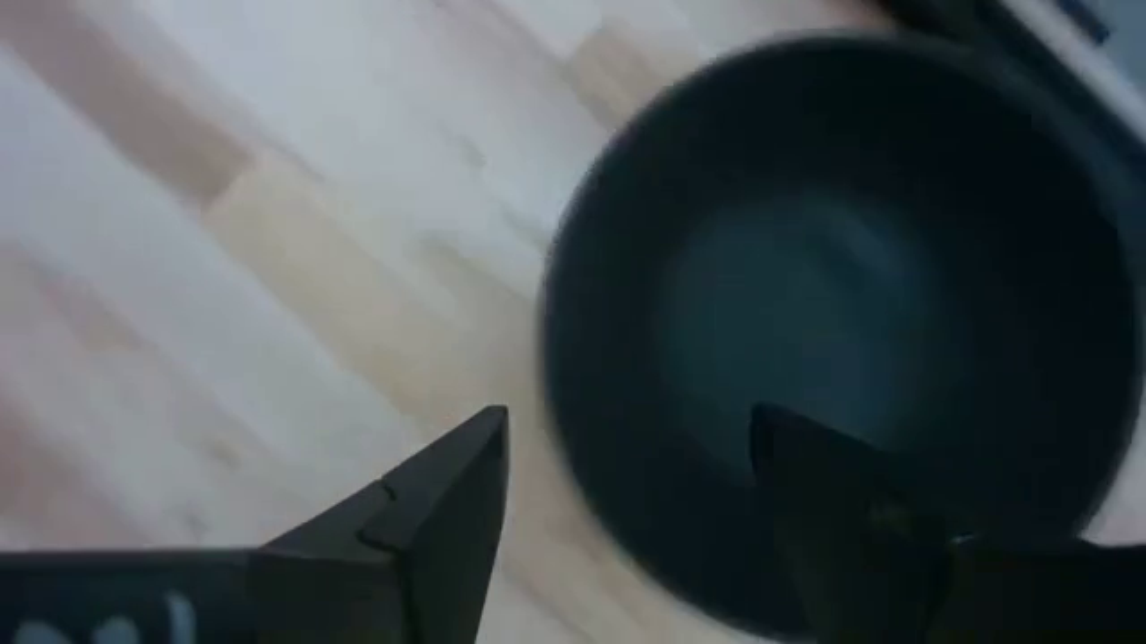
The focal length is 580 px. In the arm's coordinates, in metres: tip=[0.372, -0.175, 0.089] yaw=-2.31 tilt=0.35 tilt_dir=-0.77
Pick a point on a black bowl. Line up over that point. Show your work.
Black bowl: at (837, 251)
Going straight down, the gripper lands at: (611, 387)
Gap right in the image ≈ 0.074 m
Gap up in the image ≈ 0.042 m
Image right, in the arm's axes = (cos(yaw), sin(yaw)) = (cos(-2.31), sin(-2.31)) = (-0.674, -0.739)
Image up, in the arm's axes = (-sin(yaw), cos(yaw)) = (0.739, -0.674)
Move = gap right * image right + gap up * image up = 0.074 * (-0.674, -0.739) + 0.042 * (0.739, -0.674) = (-0.019, -0.083) m
New position = tip + move = (0.372, -0.175) + (-0.019, -0.083) = (0.353, -0.258) m
Length of the move = sqrt((-0.019)^2 + (-0.083)^2) = 0.085 m
Already lined up (within 0.02 m)? 0.085 >= 0.02, so no
